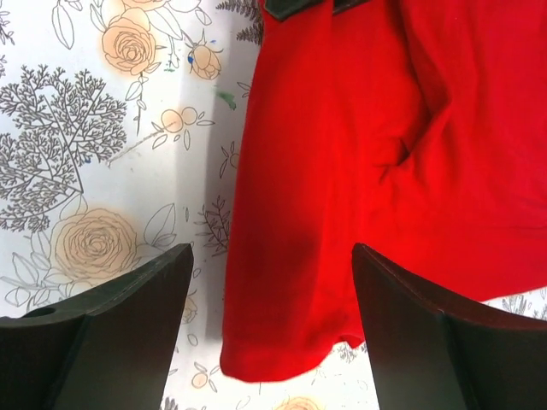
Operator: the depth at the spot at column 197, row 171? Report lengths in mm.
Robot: 191 mm or so.
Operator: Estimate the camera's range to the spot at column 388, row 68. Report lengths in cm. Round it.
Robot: Close to 23 cm.
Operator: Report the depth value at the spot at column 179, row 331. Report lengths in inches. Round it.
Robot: Maybe 8 in.
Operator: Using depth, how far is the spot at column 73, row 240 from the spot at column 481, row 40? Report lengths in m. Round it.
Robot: Approximately 0.32 m.
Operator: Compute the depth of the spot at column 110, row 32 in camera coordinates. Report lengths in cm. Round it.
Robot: About 17 cm from the camera.
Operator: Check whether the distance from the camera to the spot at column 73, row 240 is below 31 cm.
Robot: Yes.
